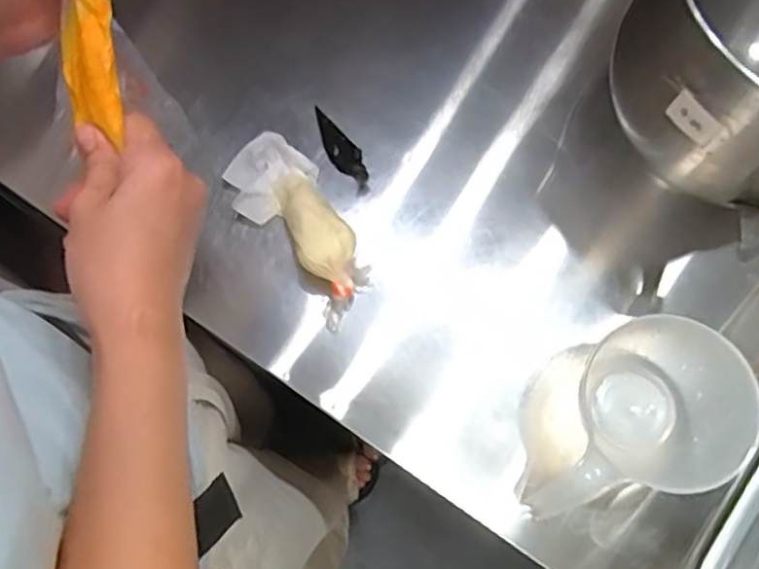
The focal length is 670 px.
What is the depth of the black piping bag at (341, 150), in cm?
60.1
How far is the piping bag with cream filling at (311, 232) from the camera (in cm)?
56.8
